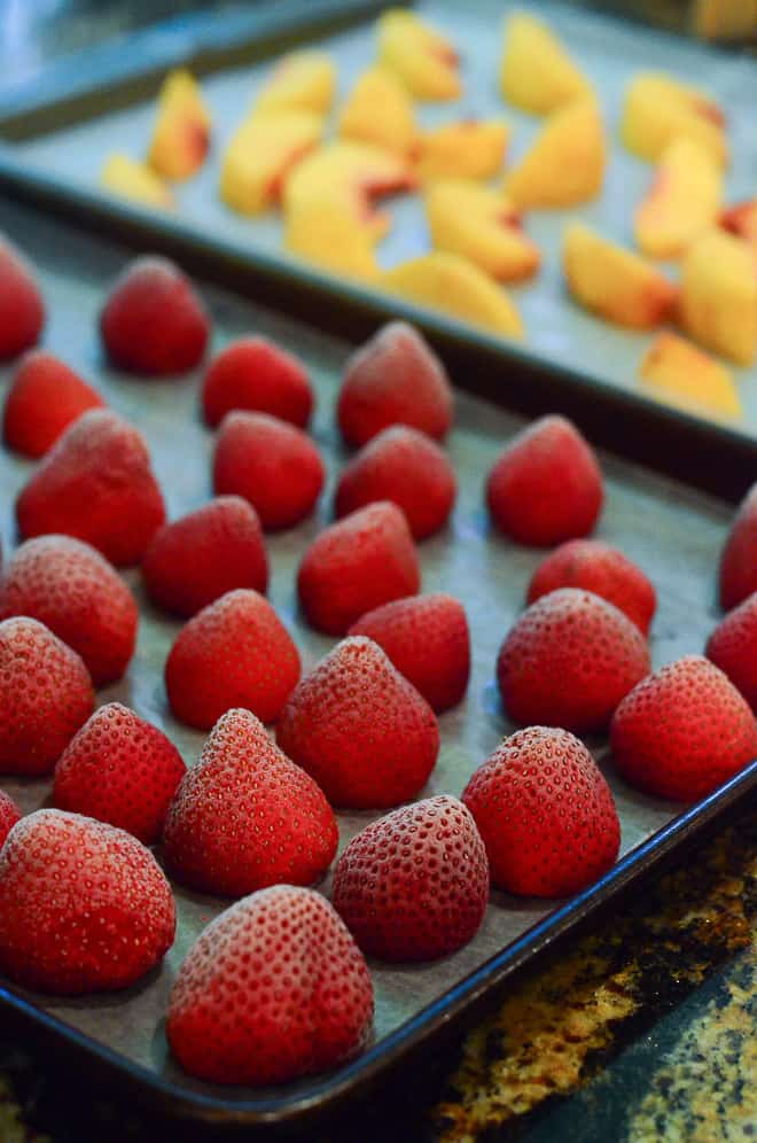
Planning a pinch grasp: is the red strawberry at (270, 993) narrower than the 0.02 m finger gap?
no

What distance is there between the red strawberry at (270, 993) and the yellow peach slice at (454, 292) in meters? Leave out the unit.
0.350

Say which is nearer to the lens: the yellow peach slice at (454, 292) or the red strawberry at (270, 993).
red strawberry

